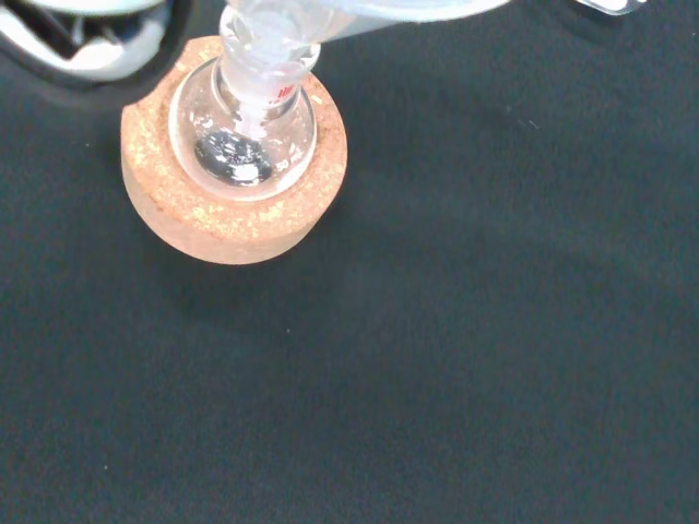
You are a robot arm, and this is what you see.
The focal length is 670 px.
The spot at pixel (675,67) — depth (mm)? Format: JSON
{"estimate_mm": 357}
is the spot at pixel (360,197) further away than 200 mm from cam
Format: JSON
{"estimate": true}
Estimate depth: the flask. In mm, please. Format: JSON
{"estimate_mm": 217}
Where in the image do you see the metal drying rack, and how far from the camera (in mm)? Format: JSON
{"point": null, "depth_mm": null}
